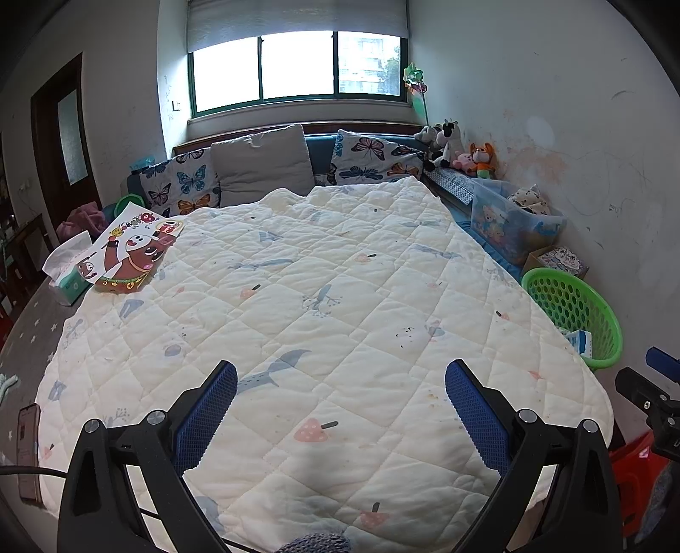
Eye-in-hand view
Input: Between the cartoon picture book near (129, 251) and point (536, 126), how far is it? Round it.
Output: 160 cm.
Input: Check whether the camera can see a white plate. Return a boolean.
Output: False
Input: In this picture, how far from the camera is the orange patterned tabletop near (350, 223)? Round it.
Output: Orange patterned tabletop not found.
